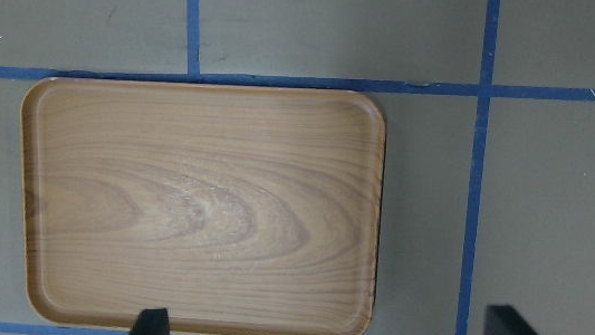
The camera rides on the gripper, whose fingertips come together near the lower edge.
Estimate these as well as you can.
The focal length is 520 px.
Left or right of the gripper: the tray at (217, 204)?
left
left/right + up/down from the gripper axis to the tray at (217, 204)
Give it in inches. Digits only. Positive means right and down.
[-2.9, 1.5]
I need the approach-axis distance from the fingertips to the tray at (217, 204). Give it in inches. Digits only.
11.6
